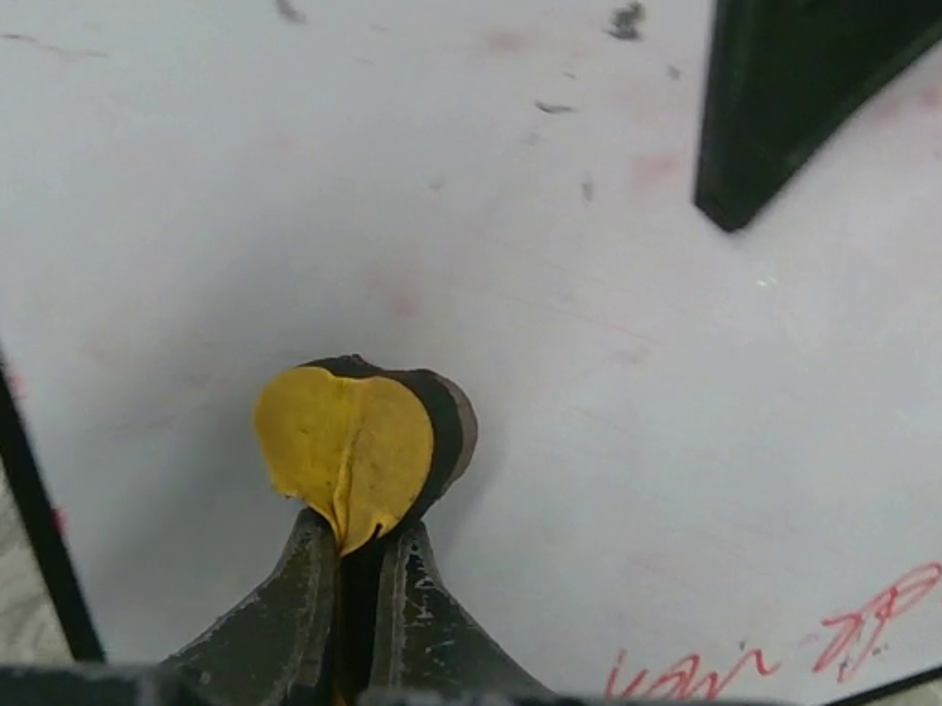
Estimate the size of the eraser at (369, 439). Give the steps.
Physical size ≈ 3.2 cm
Edges: (296, 366), (432, 503)
Apparent size = √((432 − 296)² + (503 − 366)²) = 193 px
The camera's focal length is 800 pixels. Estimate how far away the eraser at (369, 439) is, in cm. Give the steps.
Distance = focal length × physical size / apparent size = 800 × 3.2 / 193 = 13.3 cm
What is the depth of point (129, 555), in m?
0.153
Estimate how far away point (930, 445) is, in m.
0.203
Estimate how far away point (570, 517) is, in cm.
18.4
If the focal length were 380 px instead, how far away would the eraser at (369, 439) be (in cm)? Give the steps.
Distance = focal length × physical size / apparent size = 380 × 3.2 / 193 = 6.3 cm
